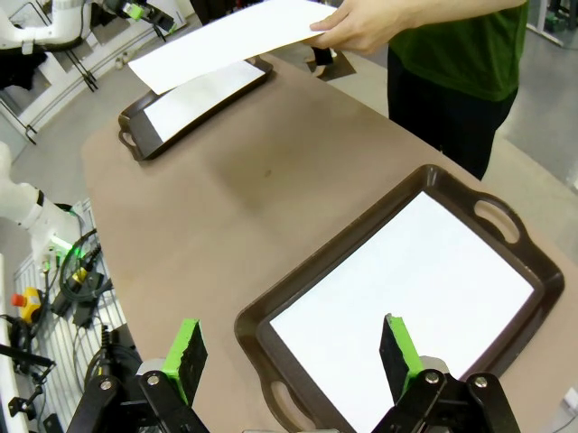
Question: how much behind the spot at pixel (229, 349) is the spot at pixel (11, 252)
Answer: 70.3 in.

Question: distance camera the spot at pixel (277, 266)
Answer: 18.8 in.

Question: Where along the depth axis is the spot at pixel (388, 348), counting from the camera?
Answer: 4.6 in.

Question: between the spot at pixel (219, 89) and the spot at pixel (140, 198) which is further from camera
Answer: The spot at pixel (219, 89).

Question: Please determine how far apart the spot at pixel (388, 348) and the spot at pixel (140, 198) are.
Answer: 25.4 in.

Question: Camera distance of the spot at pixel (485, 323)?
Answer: 13.7 in.

